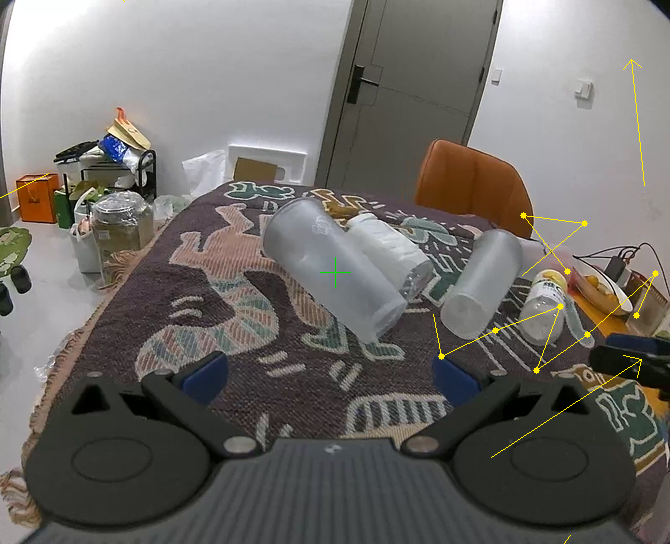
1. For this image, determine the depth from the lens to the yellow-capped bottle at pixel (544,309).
30.7 cm
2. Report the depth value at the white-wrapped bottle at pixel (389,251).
32.0 cm
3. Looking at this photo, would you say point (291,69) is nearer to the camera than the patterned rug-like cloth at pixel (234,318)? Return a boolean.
False
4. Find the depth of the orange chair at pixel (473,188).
89.8 cm
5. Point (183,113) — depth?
143.4 cm
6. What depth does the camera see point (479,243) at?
40.0 cm
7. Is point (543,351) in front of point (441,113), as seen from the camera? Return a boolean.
True
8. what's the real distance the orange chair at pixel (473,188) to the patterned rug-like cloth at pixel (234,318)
88.9 cm
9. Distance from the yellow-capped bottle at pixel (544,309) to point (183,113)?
184.8 cm
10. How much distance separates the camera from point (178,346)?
23.2 cm
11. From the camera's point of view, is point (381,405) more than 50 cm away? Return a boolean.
False
